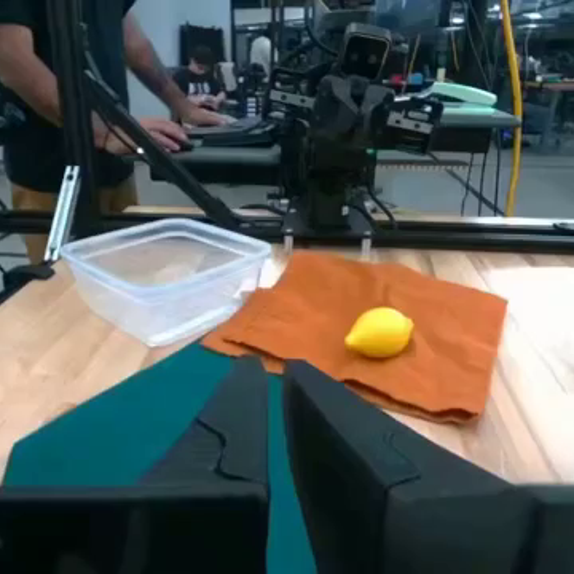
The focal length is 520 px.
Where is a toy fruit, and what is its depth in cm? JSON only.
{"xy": [378, 340], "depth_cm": 43.5}
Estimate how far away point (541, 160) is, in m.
4.755
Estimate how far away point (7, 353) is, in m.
0.480
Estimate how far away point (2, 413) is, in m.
0.394
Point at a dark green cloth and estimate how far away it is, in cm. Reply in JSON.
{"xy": [101, 445], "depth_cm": 35.3}
